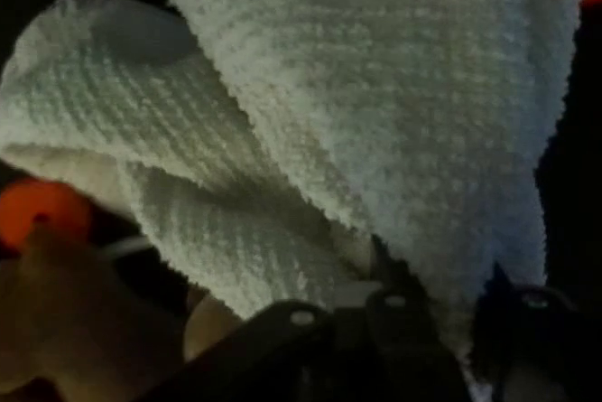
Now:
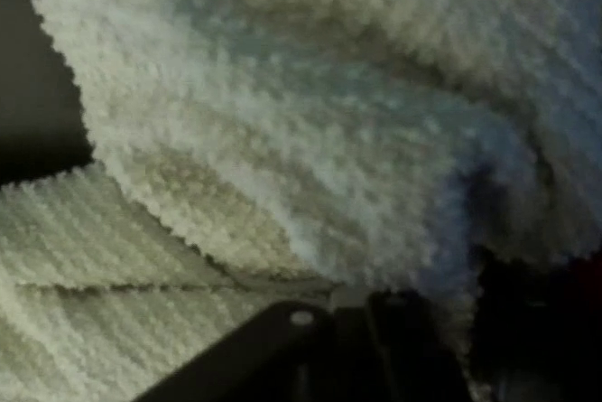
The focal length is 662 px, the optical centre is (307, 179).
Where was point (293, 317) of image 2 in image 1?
on the gripper
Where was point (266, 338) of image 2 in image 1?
on the gripper
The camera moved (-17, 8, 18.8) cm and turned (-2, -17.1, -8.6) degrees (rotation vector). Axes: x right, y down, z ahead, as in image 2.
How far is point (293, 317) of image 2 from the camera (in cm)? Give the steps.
Match in image 1: it moves with the camera, so can't triangulate
Depth ≈ 11.8 cm
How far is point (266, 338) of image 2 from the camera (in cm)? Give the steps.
Match in image 1: it moves with the camera, so can't triangulate
Depth ≈ 11.3 cm
